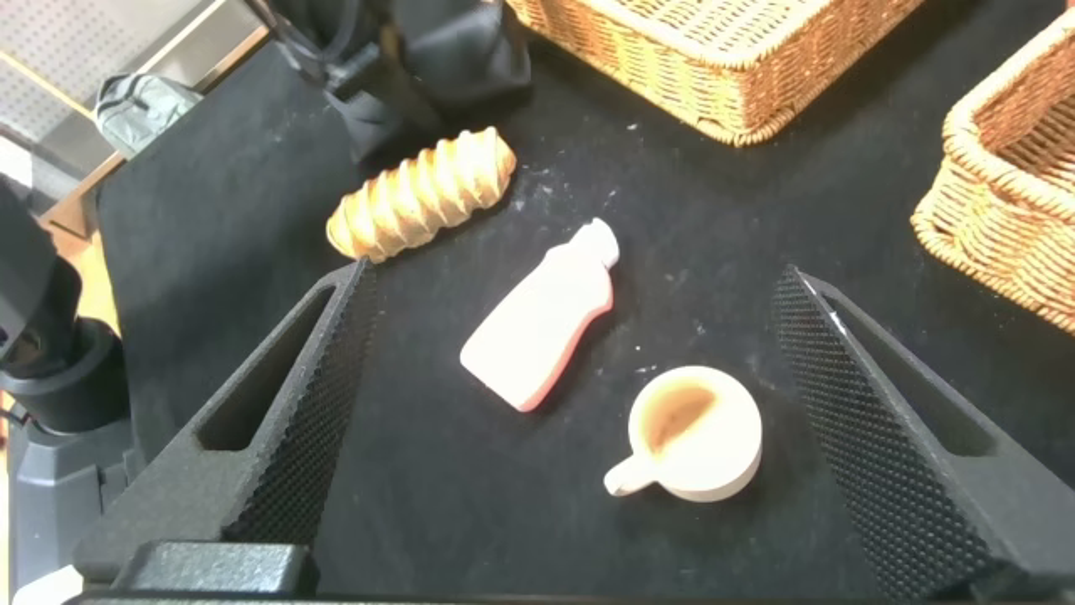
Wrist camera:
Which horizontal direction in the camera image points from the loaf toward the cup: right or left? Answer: Right.
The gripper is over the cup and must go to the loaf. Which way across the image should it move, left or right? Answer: Left.
